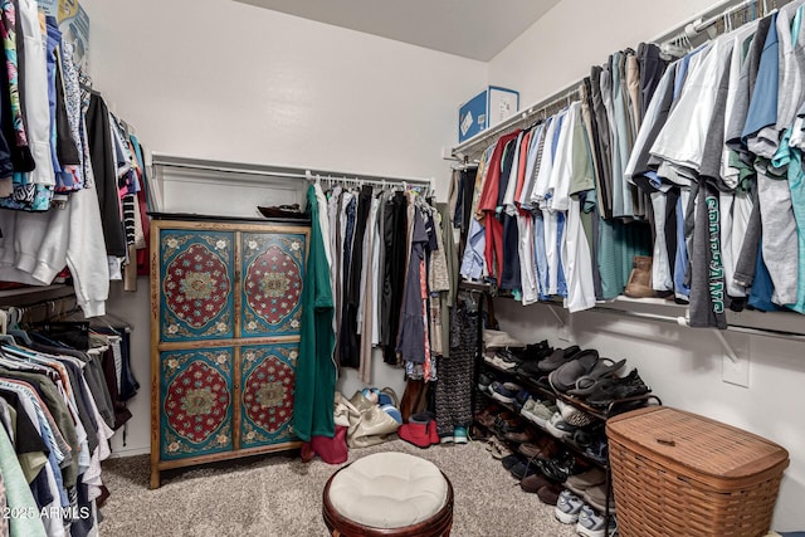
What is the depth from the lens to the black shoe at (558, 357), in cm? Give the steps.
Edge pixels: (538, 370), (577, 345)
Physical size across the view ≈ 24.1 cm
Apparent size = √((577 - 538)² + (370 - 345)²) = 46 px
Focal length ≈ 390 px
Distance = focal length · physical size / apparent size = 390 · 24.1 / 46 = 204.3 cm
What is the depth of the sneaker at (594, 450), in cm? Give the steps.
Edge pixels: (600, 436), (600, 463)
Physical size across the view ≈ 11.4 cm
Apparent size = 463 - 436 = 27 px
Distance = focal length · physical size / apparent size = 390 · 11.4 / 27 = 164.7 cm
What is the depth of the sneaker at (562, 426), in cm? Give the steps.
Edge pixels: (551, 416), (571, 435)
Physical size across the view ≈ 13.1 cm
Apparent size = √((571 - 551)² + (435 - 416)²) = 28 px
Distance = focal length · physical size / apparent size = 390 · 13.1 / 28 = 182.5 cm
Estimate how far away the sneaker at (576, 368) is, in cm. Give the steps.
Edge pixels: (552, 388), (597, 352)
Physical size across the view ≈ 27.5 cm
Apparent size = √((597 - 552)² + (388 - 352)²) = 58 px
Distance = focal length · physical size / apparent size = 390 · 27.5 / 58 = 184.9 cm
